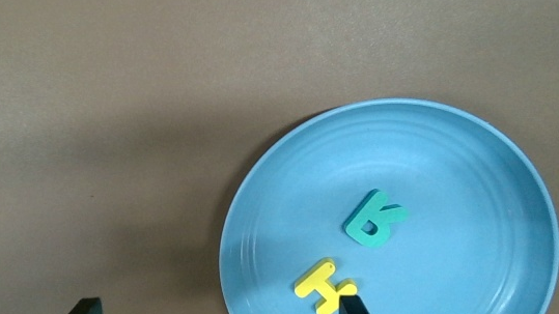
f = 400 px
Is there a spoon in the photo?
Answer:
No, there isn't one.
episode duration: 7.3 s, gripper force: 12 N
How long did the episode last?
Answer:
The episode lasted 7.3 s.
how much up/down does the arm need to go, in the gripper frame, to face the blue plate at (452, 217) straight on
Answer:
up 1.2cm
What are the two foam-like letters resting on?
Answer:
The letters are resting on a round plate.
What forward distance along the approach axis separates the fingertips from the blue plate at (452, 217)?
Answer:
8.5cm
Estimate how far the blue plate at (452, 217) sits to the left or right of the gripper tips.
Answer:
right 13.9cm
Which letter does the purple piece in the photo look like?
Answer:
No letter is purple; they're green and yellow.
